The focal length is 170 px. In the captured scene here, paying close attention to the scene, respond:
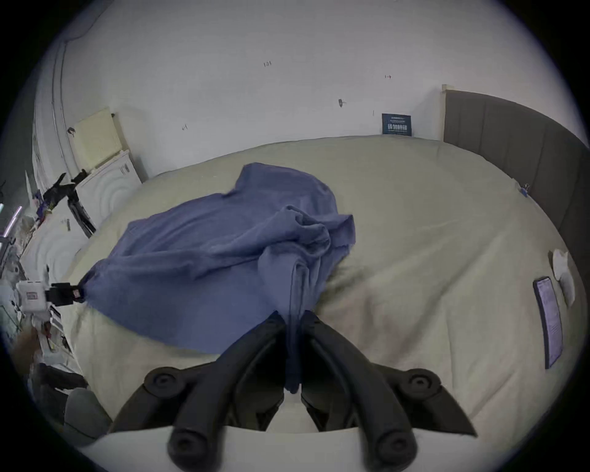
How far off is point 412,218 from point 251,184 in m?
0.31

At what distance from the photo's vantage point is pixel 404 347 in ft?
0.41

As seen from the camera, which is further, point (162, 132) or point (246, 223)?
point (162, 132)

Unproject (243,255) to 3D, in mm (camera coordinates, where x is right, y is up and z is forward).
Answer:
(-69, -25, 228)

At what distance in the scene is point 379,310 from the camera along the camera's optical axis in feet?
0.52

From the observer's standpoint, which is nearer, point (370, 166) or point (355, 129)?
point (370, 166)

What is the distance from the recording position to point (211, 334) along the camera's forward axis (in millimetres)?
163

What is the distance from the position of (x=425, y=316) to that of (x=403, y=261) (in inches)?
2.99

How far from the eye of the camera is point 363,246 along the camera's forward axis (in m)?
0.23

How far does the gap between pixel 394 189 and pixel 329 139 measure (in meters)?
0.57

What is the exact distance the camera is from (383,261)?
0.658 feet

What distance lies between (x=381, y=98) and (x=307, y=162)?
2.136ft

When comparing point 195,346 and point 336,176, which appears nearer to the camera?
point 195,346

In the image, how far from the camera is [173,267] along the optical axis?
8.89 inches

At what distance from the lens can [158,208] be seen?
478 mm

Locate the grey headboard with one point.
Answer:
(511, 144)

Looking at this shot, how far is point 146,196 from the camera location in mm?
667

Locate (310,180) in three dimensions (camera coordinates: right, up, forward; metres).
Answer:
(0.028, 0.105, 0.315)
